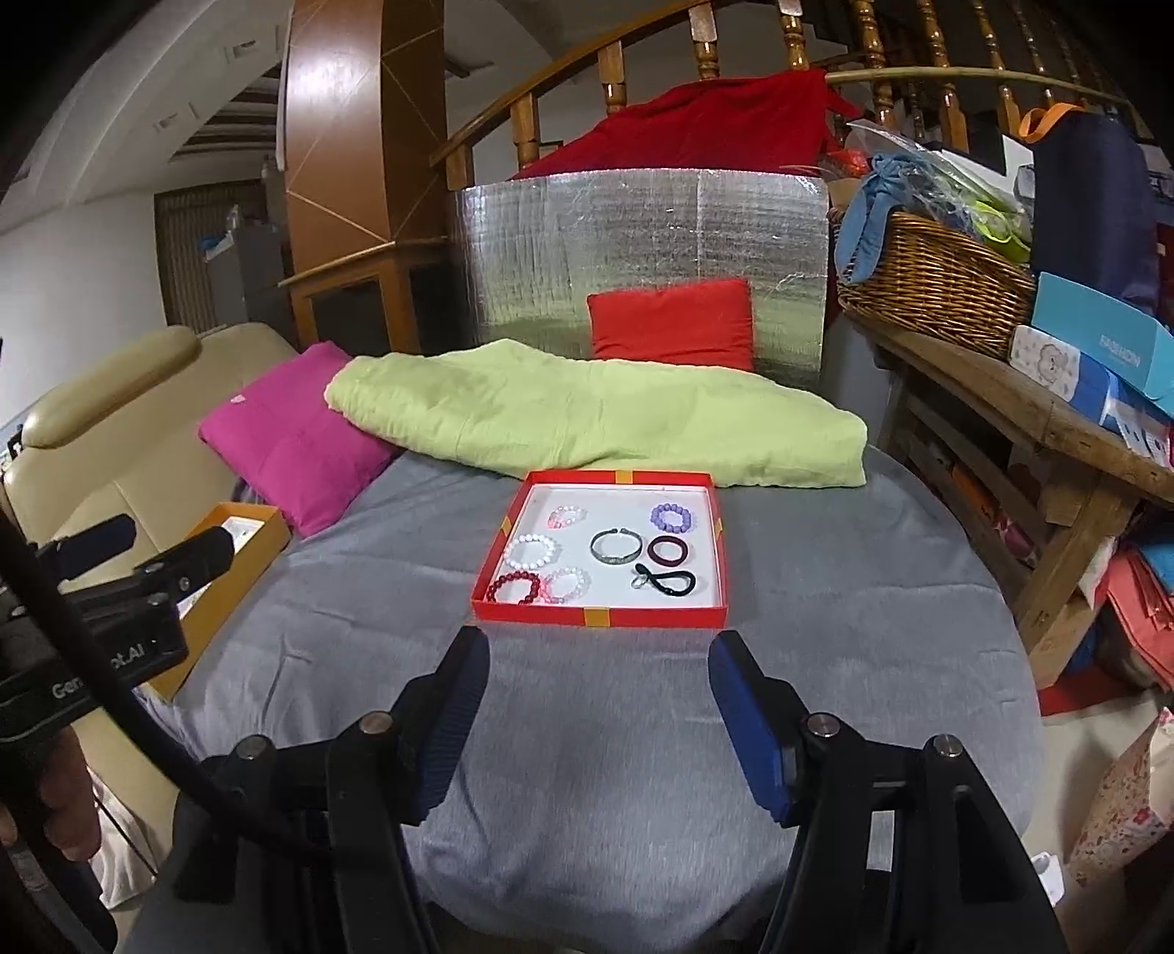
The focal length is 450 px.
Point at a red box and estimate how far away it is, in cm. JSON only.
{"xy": [666, 617], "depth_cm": 43.8}
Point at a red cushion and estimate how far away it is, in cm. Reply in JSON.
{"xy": [695, 323], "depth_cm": 101.9}
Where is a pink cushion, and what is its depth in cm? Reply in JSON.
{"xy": [275, 432], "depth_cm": 65.4}
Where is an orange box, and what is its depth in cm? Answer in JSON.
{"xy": [226, 591], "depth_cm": 49.3}
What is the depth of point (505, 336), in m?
1.234
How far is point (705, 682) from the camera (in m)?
0.386
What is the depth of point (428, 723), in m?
0.079
